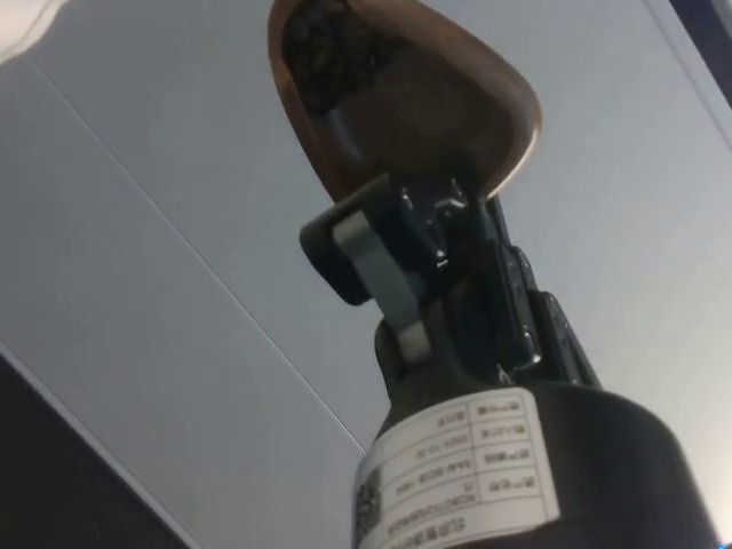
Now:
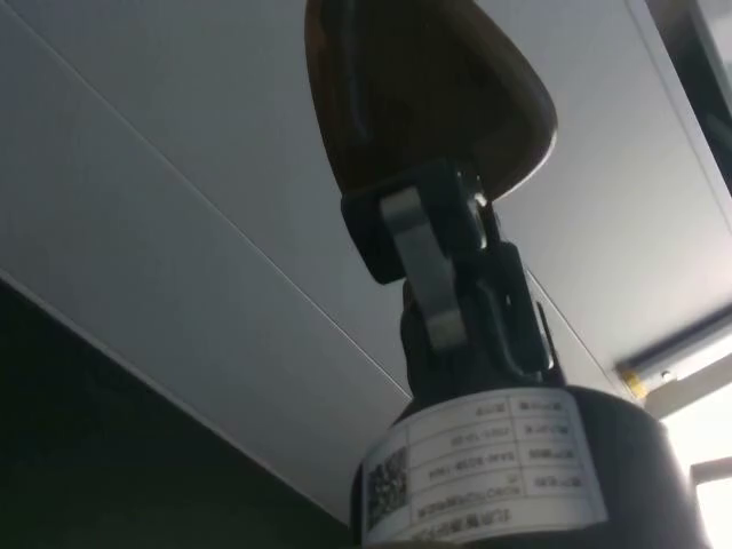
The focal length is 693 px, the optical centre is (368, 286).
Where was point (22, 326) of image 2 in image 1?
[110, 506]
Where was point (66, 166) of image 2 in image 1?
[180, 347]
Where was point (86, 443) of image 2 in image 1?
out of view
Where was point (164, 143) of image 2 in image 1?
[274, 331]
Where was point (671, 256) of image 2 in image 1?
out of view
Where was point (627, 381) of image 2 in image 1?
out of view
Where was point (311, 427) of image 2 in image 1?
out of view
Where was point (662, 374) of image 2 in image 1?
out of view
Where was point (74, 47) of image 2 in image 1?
[205, 237]
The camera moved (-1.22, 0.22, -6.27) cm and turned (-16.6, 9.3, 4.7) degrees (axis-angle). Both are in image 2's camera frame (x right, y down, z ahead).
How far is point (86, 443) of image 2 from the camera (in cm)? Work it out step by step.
Same point in image 1: out of view, so can't triangulate
Depth by eye ≈ 155.6 cm
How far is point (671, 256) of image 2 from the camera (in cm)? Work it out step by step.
Same point in image 1: out of view, so can't triangulate
Depth by eye ≈ 156.1 cm
